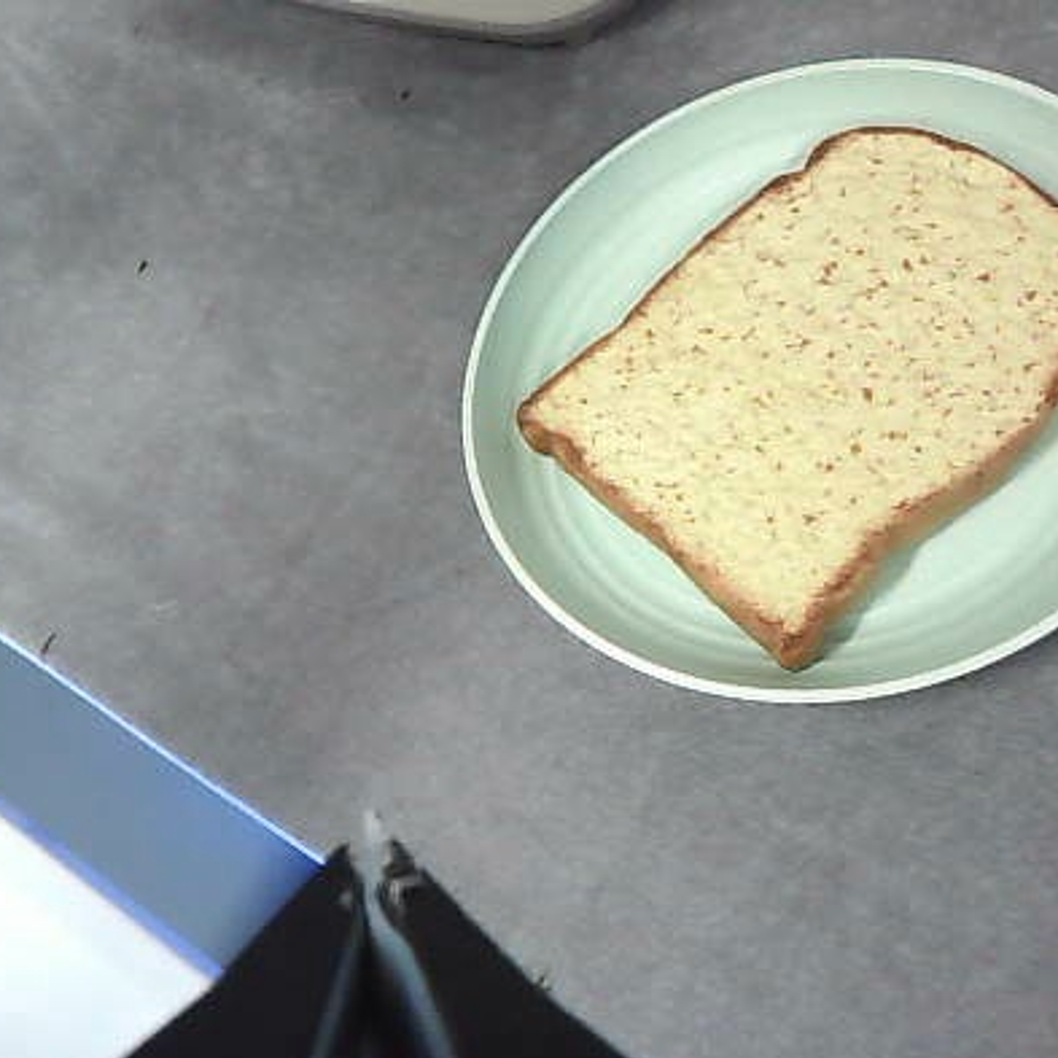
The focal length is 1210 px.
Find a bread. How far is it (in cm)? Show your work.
Position in the image: (849, 362)
Opposite edges: (657, 542), (1031, 184)
Apparent size = sqrt((1031 - 657)^2 + (542 - 184)^2) = 518 px
Actual size ≈ 14.1 cm
Depth = focal length * actual size / apparent size = 1210 * 14.1 / 518 = 32.9 cm
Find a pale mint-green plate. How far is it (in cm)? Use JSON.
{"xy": [1029, 558], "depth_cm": 31.9}
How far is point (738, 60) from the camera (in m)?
0.41
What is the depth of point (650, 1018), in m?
0.33
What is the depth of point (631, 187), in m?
0.39
